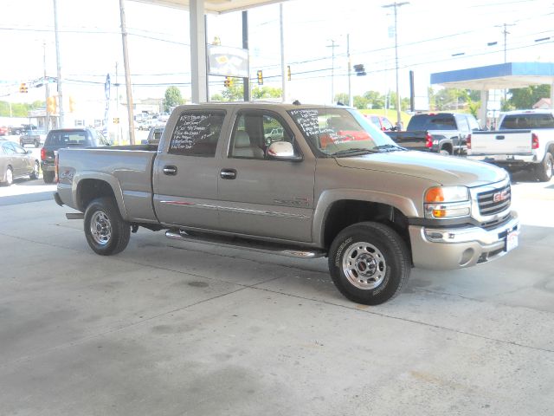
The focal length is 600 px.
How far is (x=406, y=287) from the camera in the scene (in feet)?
21.1

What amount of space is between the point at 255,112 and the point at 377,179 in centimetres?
178

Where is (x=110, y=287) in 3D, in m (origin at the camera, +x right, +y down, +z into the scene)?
(-1.86, 0.88, 6.68)

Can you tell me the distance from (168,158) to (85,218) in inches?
73.5

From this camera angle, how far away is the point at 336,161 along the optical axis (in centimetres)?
596

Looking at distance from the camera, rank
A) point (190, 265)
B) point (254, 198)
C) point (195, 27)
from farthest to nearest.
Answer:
point (195, 27), point (190, 265), point (254, 198)

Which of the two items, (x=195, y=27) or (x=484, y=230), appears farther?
(x=195, y=27)

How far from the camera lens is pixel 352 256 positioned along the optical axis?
19.3 ft

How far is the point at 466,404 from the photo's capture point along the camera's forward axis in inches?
150

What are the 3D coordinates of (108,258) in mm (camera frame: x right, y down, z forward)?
(-2277, 685, 8094)

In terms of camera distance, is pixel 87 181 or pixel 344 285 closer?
pixel 344 285

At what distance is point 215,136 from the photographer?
6.92 m

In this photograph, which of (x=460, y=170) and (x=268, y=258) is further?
(x=268, y=258)

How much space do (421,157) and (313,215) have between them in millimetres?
1326

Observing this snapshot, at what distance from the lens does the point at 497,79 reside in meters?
36.6

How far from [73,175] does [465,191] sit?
5.40 meters

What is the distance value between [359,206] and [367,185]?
0.45 metres

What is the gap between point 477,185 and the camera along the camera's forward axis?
5.61 meters

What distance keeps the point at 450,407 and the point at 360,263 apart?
7.27 feet

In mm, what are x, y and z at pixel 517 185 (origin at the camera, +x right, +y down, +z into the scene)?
(6169, -567, 15367)

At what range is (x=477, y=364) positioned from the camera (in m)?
4.43

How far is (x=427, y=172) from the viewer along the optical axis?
5.55 metres

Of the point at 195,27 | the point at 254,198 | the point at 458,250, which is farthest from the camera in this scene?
the point at 195,27
